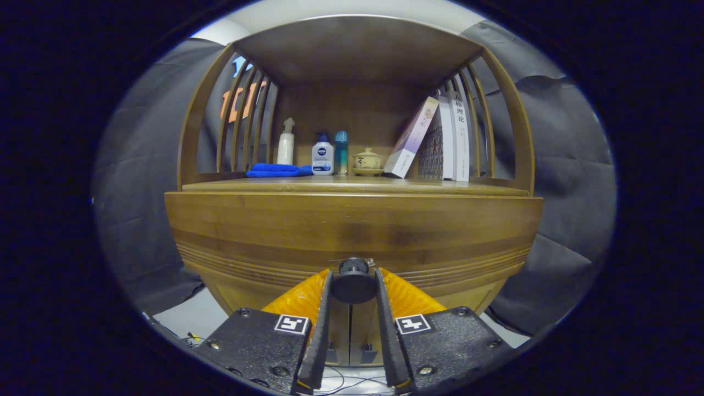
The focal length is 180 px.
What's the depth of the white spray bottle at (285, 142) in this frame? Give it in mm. ~435mm
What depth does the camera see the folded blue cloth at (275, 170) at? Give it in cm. ~36.0cm
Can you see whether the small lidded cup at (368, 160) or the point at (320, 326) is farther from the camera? the small lidded cup at (368, 160)
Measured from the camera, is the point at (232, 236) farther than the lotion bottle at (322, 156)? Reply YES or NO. NO
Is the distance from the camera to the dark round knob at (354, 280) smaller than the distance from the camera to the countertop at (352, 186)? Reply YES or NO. YES
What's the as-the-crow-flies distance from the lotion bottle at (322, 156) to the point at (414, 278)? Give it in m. ~0.397m
